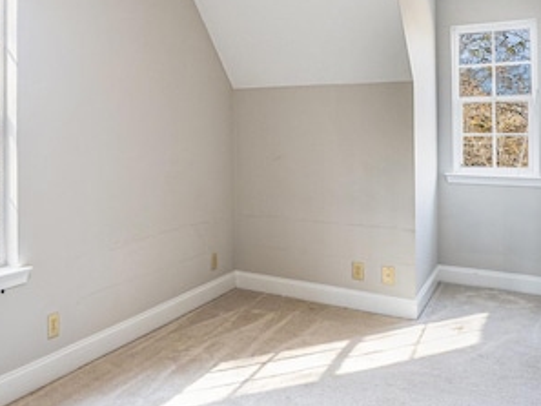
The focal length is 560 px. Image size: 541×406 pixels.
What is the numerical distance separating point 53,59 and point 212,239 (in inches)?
81.7

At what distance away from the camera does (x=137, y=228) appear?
3474mm

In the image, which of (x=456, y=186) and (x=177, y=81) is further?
(x=456, y=186)

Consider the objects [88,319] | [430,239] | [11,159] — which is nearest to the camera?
[11,159]

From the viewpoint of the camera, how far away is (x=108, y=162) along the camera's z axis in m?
3.16

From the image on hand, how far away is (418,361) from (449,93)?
8.24 ft

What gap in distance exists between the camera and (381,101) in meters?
4.20

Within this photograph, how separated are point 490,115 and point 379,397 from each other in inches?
116

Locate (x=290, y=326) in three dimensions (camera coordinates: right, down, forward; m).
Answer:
(0.09, 0.79, 3.90)

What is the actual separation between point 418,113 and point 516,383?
1.82 metres

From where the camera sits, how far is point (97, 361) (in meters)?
3.11

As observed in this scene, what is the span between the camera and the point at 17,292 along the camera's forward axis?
258 centimetres

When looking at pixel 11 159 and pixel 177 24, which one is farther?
pixel 177 24

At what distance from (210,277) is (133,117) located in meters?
1.52

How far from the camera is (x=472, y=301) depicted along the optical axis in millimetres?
4707

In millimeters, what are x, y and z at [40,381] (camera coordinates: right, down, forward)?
(-1145, 889, 2745)

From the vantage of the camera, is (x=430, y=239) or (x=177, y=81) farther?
(x=430, y=239)

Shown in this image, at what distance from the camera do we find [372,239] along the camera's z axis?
4.32 m

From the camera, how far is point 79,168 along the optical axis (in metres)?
2.93

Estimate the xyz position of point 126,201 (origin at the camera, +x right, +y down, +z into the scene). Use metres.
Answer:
(-0.88, -0.01, 3.35)

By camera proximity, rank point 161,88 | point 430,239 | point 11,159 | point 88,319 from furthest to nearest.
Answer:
point 430,239 > point 161,88 > point 88,319 > point 11,159

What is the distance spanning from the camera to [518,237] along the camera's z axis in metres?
5.03

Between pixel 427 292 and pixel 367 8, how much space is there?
218 cm
